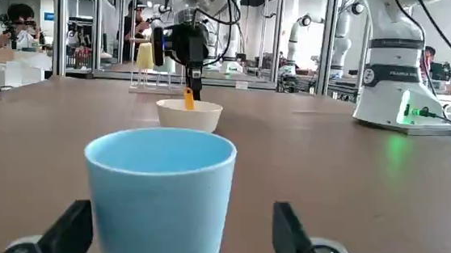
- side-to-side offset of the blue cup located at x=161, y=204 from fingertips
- Left by 0.3 inches.
